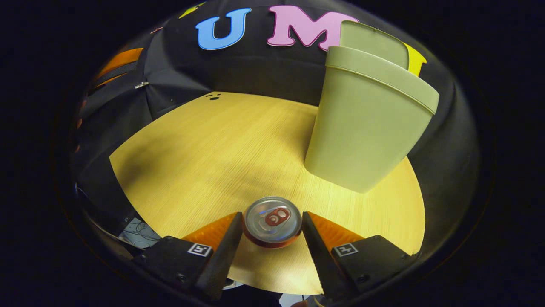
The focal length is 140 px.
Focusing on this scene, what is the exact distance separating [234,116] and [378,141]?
0.44 meters

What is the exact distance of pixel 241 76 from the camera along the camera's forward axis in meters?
0.56

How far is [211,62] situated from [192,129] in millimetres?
468

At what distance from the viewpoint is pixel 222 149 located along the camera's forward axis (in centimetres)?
31.5

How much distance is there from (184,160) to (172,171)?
0.141 feet

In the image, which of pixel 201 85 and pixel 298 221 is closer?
pixel 298 221

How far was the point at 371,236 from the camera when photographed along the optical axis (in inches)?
6.34

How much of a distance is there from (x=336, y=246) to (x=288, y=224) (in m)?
0.06

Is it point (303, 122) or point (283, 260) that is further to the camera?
point (303, 122)

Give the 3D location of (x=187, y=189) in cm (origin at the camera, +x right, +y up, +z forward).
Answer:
(-16.5, -6.8, 22.2)

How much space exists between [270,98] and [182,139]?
46.1 centimetres

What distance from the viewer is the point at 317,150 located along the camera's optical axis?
230mm

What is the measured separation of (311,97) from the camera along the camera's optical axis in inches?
21.30

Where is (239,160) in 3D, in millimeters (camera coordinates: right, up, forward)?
(-71, -4, 292)

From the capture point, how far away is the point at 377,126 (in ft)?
0.47

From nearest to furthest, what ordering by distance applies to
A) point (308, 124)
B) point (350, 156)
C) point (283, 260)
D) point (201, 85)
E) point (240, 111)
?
1. point (283, 260)
2. point (350, 156)
3. point (308, 124)
4. point (240, 111)
5. point (201, 85)

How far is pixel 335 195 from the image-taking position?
0.775ft

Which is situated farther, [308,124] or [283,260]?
[308,124]

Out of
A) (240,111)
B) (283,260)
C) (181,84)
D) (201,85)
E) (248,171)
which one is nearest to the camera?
(283,260)

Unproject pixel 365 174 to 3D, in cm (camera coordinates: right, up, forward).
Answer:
(16.6, -3.3, 20.2)

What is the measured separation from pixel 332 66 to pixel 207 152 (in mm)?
319

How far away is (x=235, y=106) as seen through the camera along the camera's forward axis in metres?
0.52

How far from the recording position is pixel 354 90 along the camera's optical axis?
0.424 feet
